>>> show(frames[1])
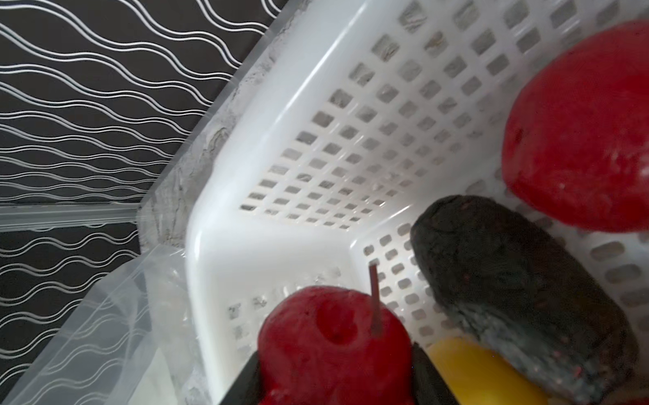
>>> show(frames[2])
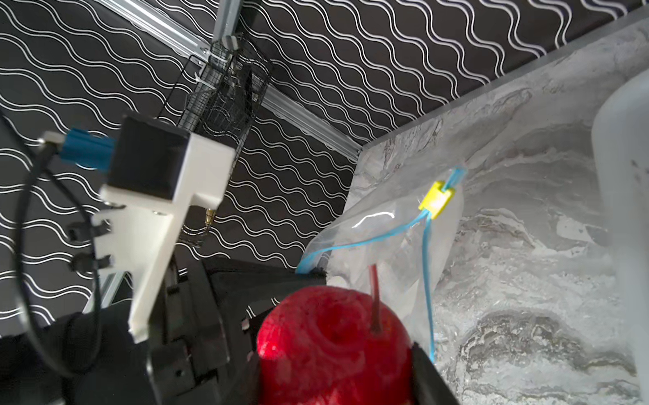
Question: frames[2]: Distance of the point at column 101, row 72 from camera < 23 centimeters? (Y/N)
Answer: N

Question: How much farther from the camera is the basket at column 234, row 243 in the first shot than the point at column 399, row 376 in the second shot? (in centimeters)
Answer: 8 centimeters

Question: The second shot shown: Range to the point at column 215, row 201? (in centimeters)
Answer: 14 centimeters

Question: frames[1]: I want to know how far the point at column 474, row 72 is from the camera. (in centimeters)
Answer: 10 centimeters

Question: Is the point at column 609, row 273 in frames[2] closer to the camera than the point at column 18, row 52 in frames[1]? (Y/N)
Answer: Y

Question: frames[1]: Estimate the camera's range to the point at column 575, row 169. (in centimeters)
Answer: 8 centimeters

